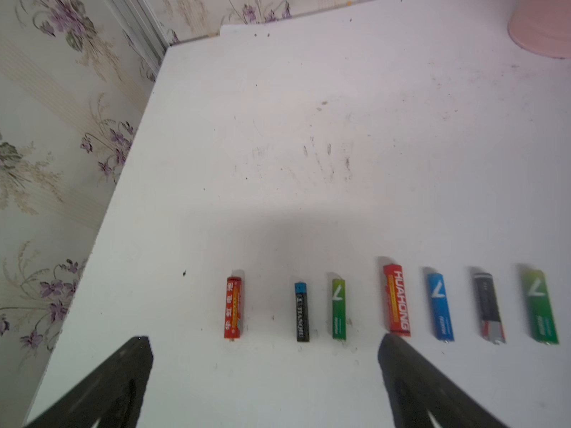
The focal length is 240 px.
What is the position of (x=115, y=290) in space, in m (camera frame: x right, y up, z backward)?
(-0.186, -0.078, -0.247)

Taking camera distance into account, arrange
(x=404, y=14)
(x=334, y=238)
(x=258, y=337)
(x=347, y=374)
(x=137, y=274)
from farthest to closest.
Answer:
(x=404, y=14)
(x=137, y=274)
(x=334, y=238)
(x=258, y=337)
(x=347, y=374)

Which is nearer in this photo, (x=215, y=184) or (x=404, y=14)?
(x=215, y=184)

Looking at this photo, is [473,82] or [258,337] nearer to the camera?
[258,337]

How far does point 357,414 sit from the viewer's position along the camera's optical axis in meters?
0.172

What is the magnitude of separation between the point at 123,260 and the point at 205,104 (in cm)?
22.9

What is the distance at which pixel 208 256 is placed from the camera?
24.1 cm

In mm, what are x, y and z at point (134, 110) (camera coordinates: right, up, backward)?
(-283, 181, -424)

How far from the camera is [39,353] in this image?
0.889ft

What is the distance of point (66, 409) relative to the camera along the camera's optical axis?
0.057 m

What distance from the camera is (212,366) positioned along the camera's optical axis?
0.655 feet

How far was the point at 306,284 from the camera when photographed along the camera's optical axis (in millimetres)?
213

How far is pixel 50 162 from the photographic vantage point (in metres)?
0.291

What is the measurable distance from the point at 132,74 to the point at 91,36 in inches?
3.11

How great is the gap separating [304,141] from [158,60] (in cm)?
40.3

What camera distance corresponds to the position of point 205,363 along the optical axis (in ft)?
0.661

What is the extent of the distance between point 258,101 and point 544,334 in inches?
13.20

